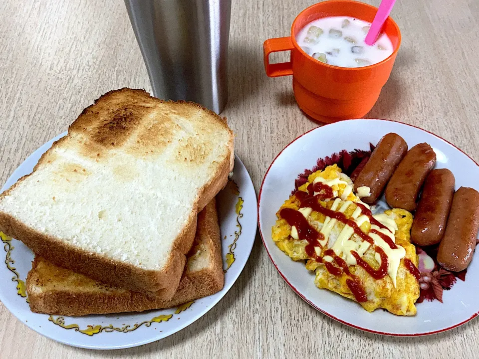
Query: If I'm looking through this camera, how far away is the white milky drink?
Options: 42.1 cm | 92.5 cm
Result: 42.1 cm
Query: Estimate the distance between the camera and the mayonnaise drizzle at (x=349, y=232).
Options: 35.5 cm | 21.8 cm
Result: 35.5 cm
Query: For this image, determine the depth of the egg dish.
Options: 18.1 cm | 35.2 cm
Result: 35.2 cm
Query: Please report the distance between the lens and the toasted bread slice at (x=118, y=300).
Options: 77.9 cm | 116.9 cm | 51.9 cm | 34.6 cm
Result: 34.6 cm
